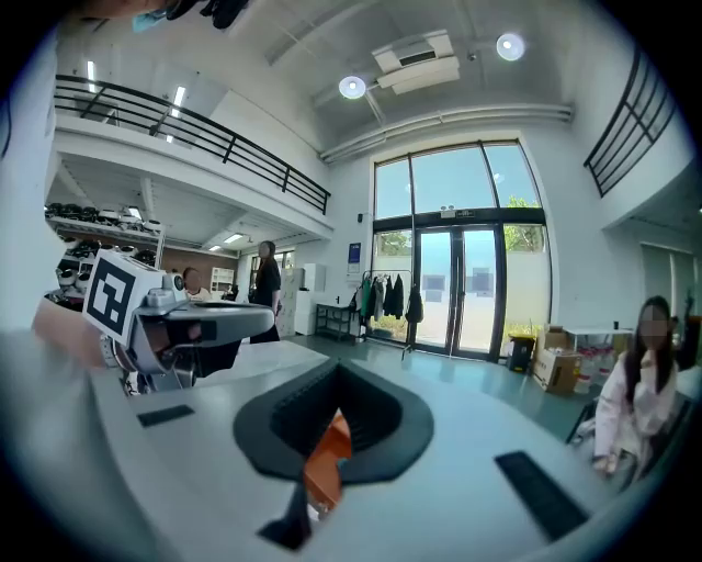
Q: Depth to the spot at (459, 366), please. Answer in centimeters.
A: 218.6 cm
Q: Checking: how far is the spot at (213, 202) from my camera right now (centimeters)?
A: 259.1 cm
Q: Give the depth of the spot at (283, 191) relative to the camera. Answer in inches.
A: 119.4 in
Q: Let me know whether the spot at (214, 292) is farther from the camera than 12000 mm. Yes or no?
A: no
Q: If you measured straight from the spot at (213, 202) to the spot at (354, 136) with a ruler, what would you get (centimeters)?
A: 381.3 cm
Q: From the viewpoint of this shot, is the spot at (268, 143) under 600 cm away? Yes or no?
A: yes
